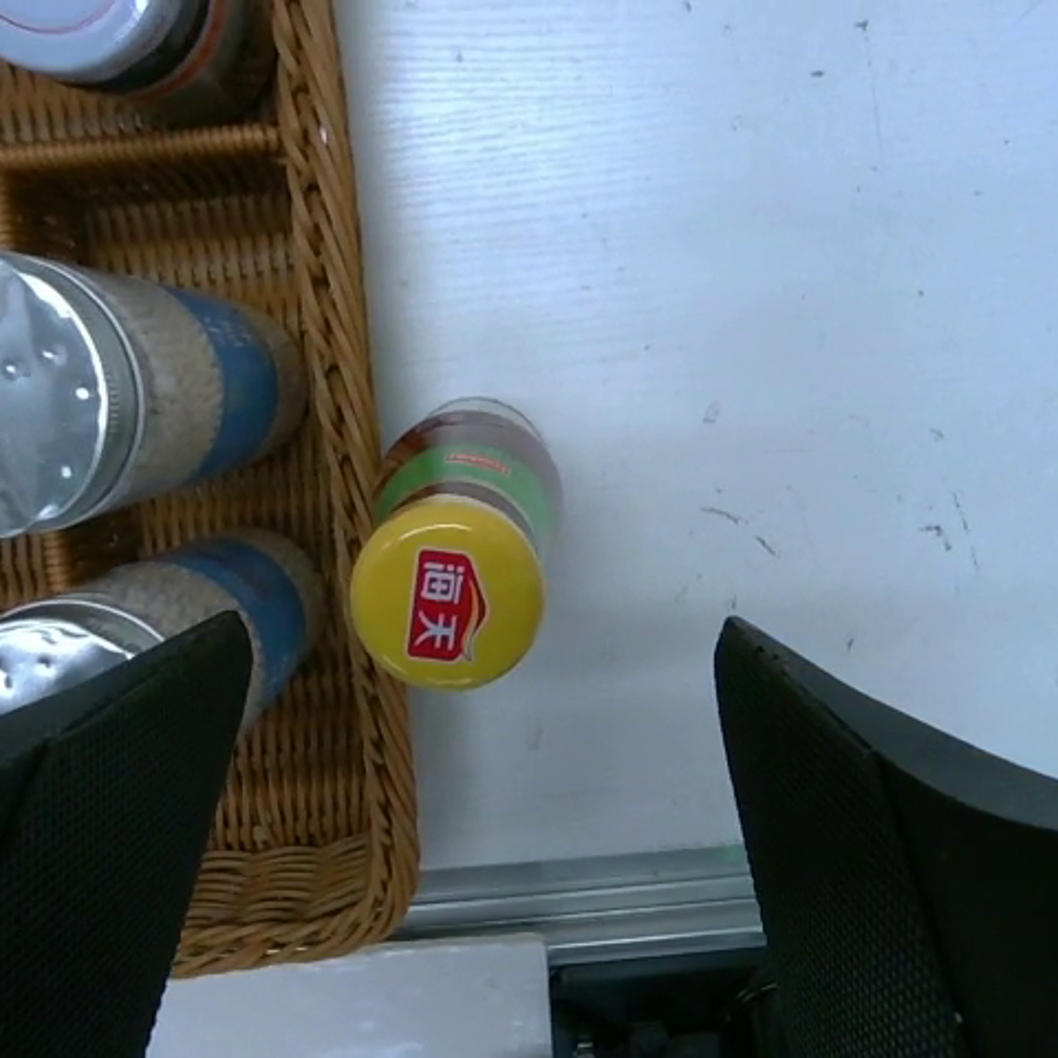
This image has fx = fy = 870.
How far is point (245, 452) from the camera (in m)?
0.266
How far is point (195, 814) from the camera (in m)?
0.125
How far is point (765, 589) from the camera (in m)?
0.342
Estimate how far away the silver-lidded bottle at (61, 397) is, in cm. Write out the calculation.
True size ≈ 5.4 cm
Edge pixels: (34, 529), (89, 270)
Size in pixels = √((89 - 34)² + (529 - 270)²) = 265 px
Depth = focal length × true size / size in pixels = 870 × 5.4 / 265 = 17.7 cm
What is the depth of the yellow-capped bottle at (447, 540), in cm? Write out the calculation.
True size ≈ 2.8 cm
Edge pixels: (377, 523), (540, 564)
Size in pixels = √((540 - 377)² + (564 - 523)²) = 168 px
Depth = focal length × true size / size in pixels = 870 × 2.8 / 168 = 14.5 cm
